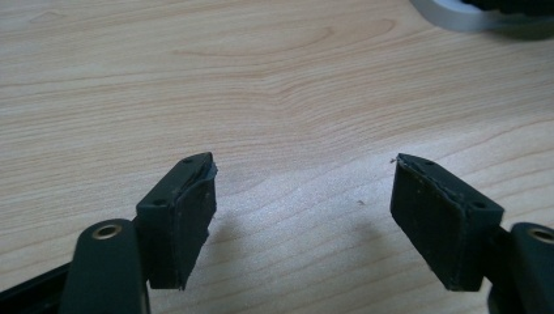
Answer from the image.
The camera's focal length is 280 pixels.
Operator: Camera distance of the surface at (410, 90)? Roughly is fine. Reply in plain English.
Robot: Somewhere near 153 millimeters.
Operator: depth of the surface at (71, 54)
Roughly is fine. Reply in plain English.
Robot: It's roughly 168 millimeters from the lens.
Operator: Pick the farther one: the surface at (116, 94) or the surface at (327, 169). Reply in plain English.
Robot: My answer is the surface at (116, 94).
Operator: How much distance lies between the surface at (233, 63) and the surface at (410, 90), point to point? Roughly is fine. Reply in plain English.
Robot: 100 millimeters
Operator: Hey, which is nearer the camera, the surface at (233, 63) or the surface at (420, 153)? Reply in plain English.
Robot: The surface at (420, 153), I think.
